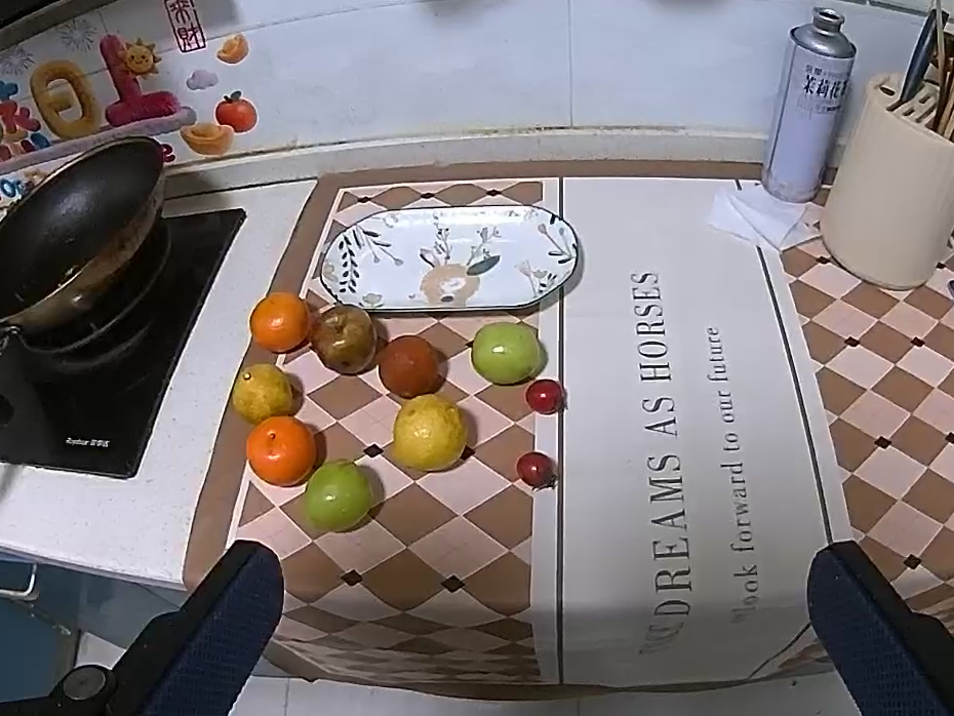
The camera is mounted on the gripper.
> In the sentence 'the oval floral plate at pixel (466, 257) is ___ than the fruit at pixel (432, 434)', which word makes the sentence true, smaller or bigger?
Bigger
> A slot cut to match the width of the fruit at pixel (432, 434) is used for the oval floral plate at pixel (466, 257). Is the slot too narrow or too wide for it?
Too narrow
